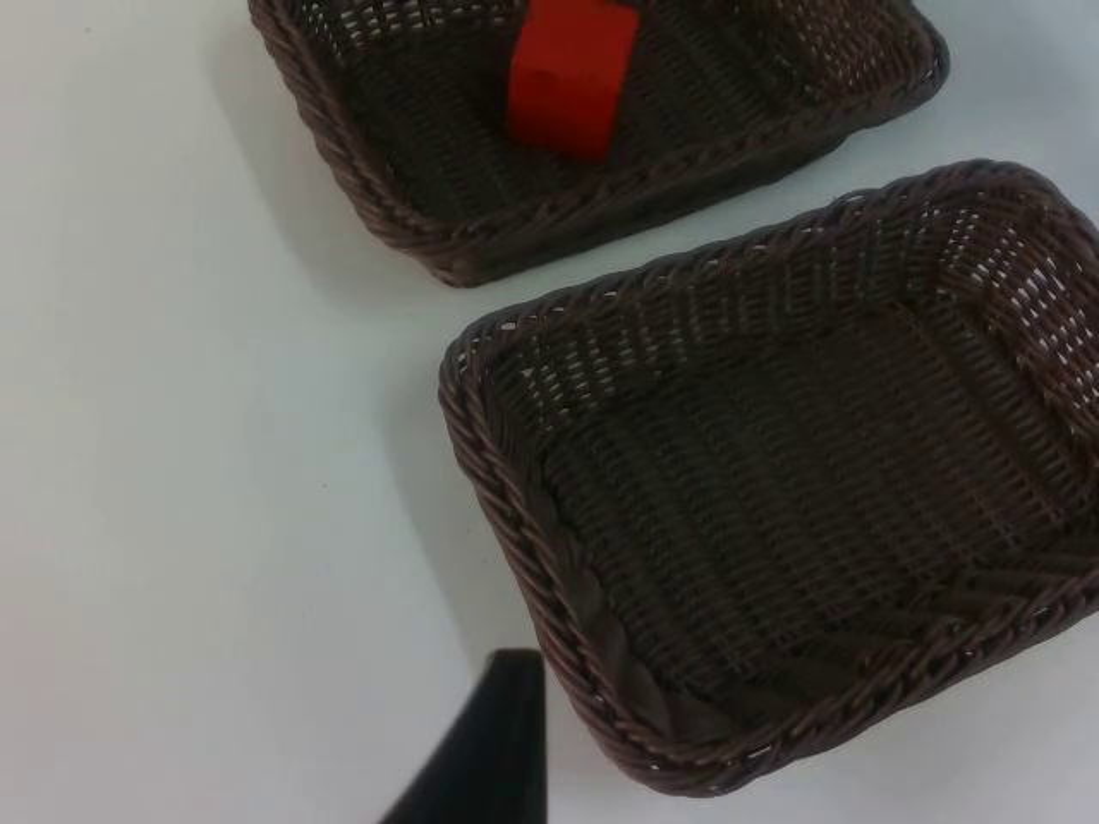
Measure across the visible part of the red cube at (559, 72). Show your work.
Real size: about 4.9 cm
Edges: (511, 61), (620, 87)
Size in the image = sqrt((620 - 511)^2 + (87 - 61)^2) = 112 px
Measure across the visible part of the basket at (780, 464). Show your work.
Real size: about 19.6 cm
Edges: (741, 238), (897, 709)
Size in the image = sqrt((897 - 741)^2 + (709 - 238)^2) = 496 px
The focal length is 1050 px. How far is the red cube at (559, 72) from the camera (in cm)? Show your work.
Distance from the camera = focal length * real size / size in the image = 1050 * 4.9 / 112 = 45.9 cm
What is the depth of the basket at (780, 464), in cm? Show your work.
Distance from the camera = focal length * real size / size in the image = 1050 * 19.6 / 496 = 41.5 cm
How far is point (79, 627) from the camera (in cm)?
39.8
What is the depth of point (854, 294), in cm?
47.4
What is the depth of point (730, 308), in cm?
44.8
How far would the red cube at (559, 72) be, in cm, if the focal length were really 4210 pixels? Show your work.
Distance from the camera = focal length * real size / size in the image = 4210 * 4.9 / 112 = 184.2 cm
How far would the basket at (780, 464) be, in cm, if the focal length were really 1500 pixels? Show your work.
Distance from the camera = focal length * real size / size in the image = 1500 * 19.6 / 496 = 59.3 cm
